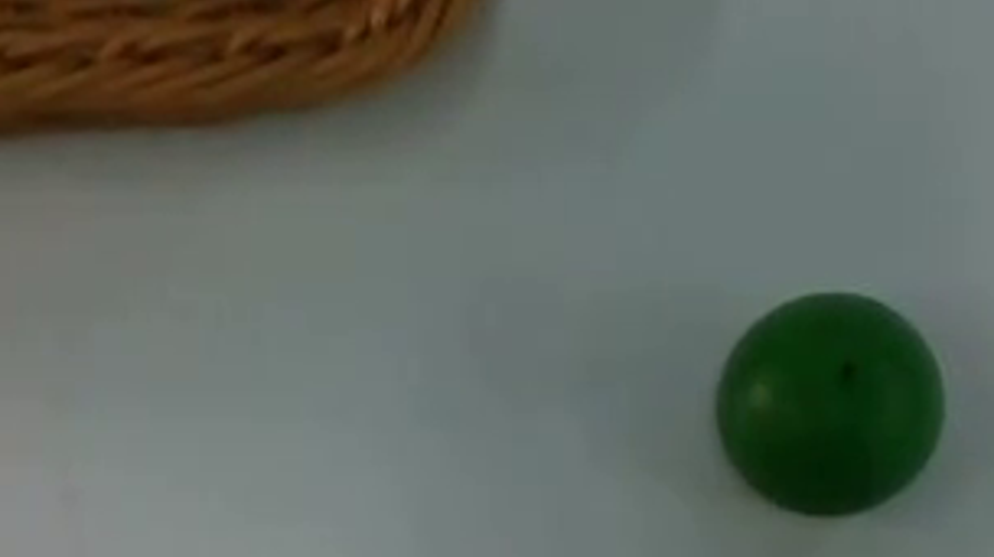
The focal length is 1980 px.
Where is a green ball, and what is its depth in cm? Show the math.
Position in the image: (829, 392)
Opposite edges: (752, 326), (908, 483)
Size in the image = sqrt((908 - 752)^2 + (483 - 326)^2) = 221 px
Actual size: about 4.3 cm
Distance from the camera = focal length * actual size / size in the image = 1980 * 4.3 / 221 = 38.5 cm
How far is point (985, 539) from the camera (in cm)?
40.5
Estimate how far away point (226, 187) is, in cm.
43.3
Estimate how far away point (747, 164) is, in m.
0.434
